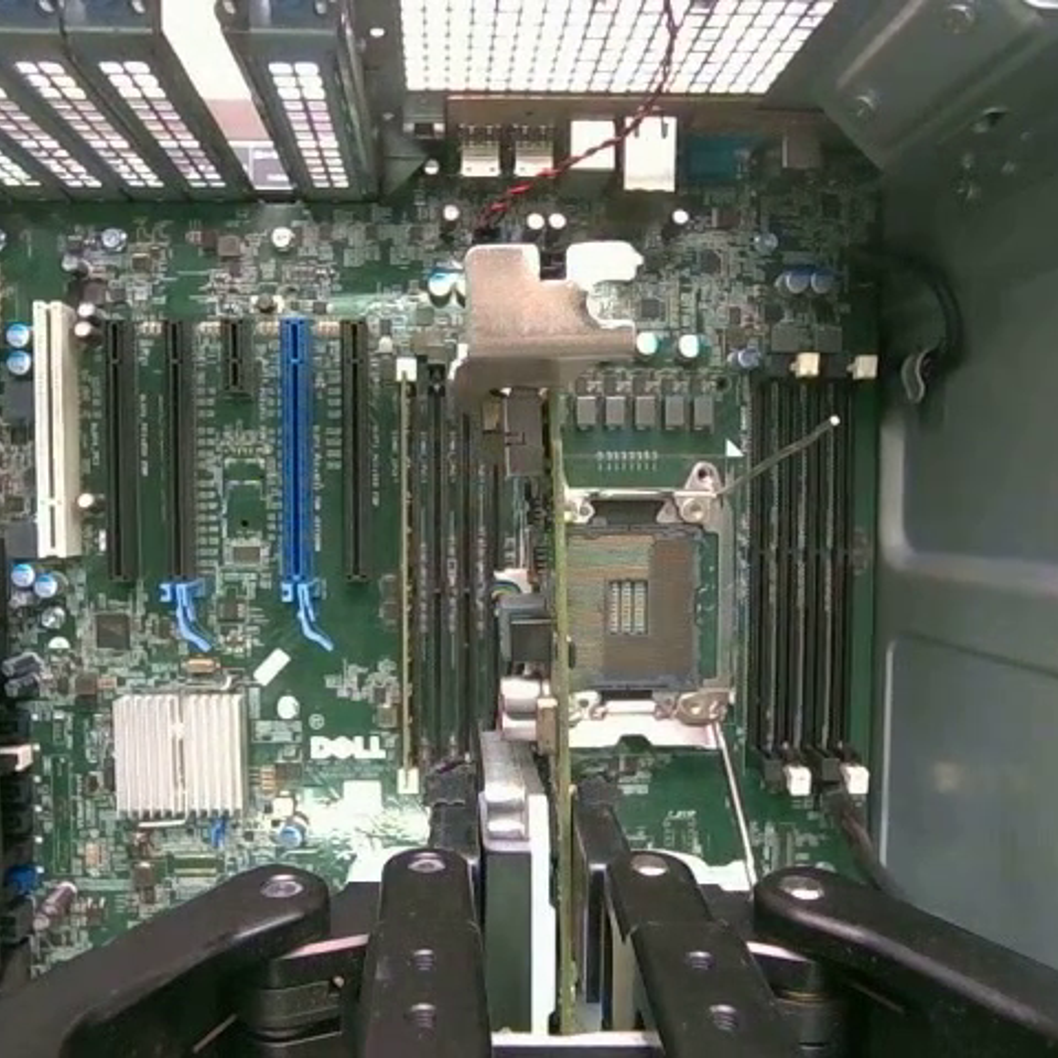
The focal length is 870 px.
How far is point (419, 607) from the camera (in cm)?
30.5
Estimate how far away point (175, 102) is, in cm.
22.8
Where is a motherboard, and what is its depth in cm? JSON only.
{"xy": [283, 567], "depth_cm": 30.0}
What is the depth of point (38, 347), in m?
0.286
